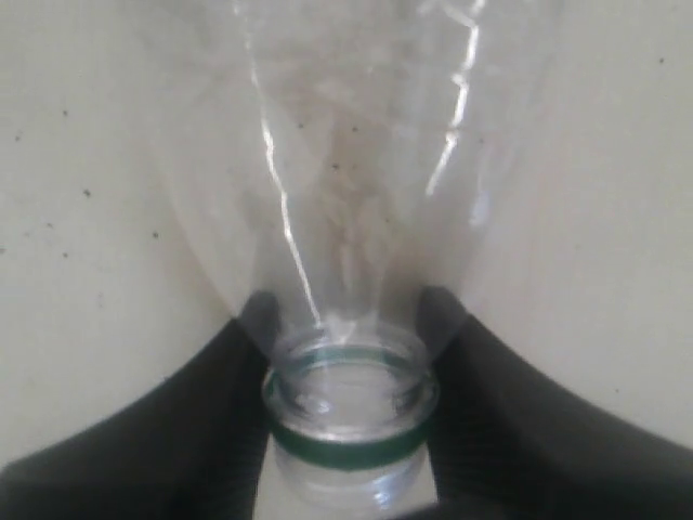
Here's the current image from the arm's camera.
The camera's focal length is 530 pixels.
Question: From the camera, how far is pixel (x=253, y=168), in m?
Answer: About 0.120 m

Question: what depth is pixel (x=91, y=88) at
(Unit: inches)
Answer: About 4.7 in

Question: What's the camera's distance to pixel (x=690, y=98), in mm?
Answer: About 115 mm

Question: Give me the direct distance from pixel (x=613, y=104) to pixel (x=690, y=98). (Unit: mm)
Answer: About 16 mm

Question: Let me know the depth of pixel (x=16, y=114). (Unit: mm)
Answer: About 121 mm

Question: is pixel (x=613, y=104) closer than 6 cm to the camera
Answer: No

